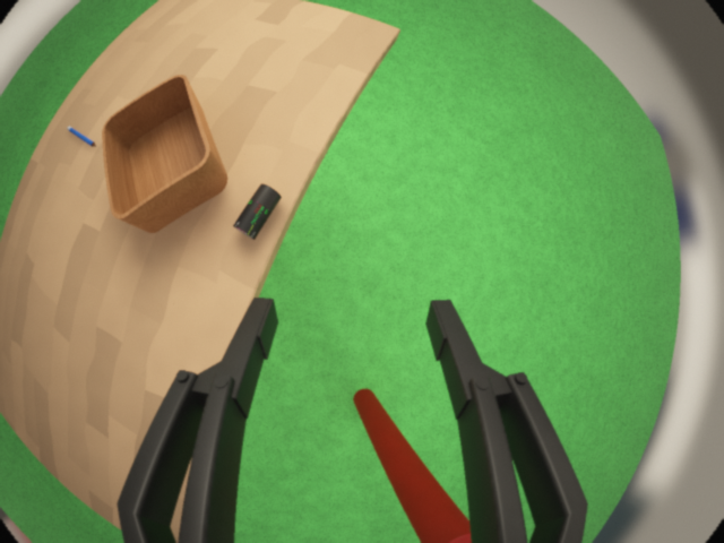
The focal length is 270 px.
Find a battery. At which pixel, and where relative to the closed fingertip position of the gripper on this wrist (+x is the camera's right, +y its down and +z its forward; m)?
(257, 210), offset (-0.093, -0.074, 0.119)

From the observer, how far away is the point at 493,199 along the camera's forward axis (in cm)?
121.1

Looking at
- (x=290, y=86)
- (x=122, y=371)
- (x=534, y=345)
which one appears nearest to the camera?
(x=122, y=371)

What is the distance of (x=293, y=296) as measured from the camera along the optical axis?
1.000 m

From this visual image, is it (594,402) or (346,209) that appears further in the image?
(594,402)

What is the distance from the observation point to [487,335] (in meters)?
1.134

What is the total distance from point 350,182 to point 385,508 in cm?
153.1

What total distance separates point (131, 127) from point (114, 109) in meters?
0.112

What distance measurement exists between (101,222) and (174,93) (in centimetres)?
17.9

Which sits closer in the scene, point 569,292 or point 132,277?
point 132,277

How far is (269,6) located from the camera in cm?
28.9

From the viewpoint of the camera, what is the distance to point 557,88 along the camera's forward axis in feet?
4.946

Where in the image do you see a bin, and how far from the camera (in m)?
(161,155), 0.241 m

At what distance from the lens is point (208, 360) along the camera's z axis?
0.237m

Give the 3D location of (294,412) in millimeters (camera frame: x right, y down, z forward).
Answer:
(-266, 556, 955)

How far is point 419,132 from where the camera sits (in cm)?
117.1

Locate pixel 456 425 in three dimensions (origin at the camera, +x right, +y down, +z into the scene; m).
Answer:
(0.437, 0.714, 1.069)

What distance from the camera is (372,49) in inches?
12.15

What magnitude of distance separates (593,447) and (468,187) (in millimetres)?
2213
